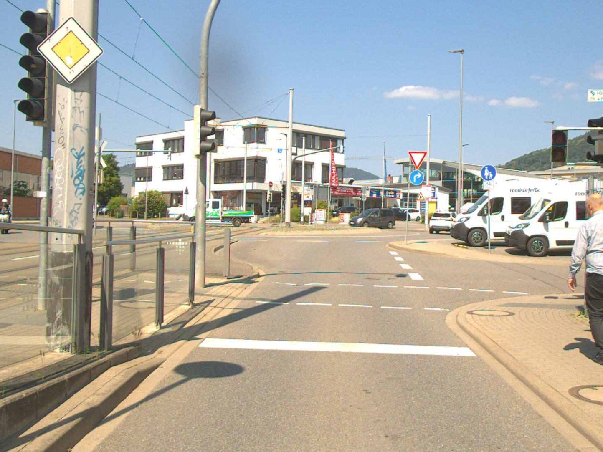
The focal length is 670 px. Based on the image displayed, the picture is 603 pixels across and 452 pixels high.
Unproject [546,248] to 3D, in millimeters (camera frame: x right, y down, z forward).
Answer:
(9090, 794, 24529)

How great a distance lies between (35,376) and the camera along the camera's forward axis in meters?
5.07

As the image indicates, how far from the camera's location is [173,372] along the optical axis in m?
6.43

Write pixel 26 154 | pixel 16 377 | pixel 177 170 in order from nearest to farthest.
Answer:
1. pixel 16 377
2. pixel 26 154
3. pixel 177 170

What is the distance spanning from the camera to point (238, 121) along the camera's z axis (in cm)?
7885

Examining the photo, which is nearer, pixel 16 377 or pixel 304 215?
pixel 16 377

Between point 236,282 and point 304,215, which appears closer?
point 236,282

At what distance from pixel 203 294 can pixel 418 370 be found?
5.65 m

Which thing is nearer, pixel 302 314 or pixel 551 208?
pixel 302 314

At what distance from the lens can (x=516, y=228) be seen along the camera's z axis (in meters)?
24.9

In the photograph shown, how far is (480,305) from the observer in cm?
1131

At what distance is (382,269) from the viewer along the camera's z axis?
17.9 m

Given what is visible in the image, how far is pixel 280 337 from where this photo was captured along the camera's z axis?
8.21 meters

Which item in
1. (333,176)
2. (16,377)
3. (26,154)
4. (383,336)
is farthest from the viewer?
(333,176)

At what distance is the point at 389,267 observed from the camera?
61.3ft

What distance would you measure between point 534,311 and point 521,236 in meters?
15.0

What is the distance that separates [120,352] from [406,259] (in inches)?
658

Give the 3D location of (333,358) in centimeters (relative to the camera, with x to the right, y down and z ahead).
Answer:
(34, 133, 714)

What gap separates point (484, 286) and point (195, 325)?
7.90 metres

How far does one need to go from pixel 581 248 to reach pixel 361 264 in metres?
12.7

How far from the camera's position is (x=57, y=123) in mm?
9354

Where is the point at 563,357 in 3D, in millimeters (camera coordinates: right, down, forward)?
(2770, 1325, 6986)

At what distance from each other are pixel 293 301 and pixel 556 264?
43.7 feet
